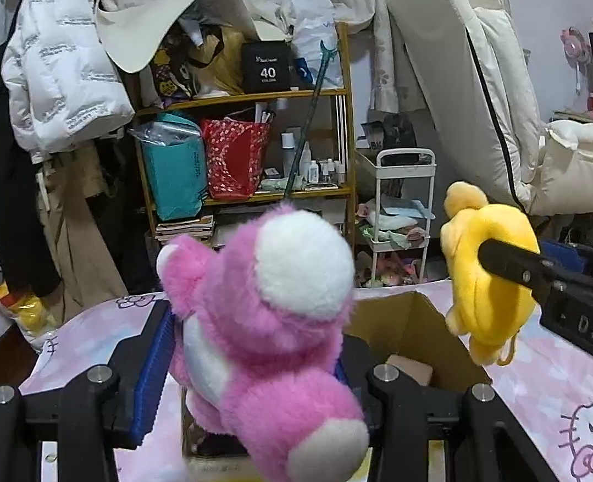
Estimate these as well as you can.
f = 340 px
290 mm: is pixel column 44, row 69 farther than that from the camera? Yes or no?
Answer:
yes
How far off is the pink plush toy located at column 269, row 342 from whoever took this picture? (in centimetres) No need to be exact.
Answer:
7 cm.
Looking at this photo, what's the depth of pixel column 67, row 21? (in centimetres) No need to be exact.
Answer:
Its depth is about 59 cm.
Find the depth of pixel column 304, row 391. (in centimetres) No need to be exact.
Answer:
7 cm.
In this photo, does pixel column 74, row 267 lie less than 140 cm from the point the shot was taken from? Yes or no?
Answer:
yes
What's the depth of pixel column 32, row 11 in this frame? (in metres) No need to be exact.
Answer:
The camera is 0.52 m from pixel column 32, row 11.
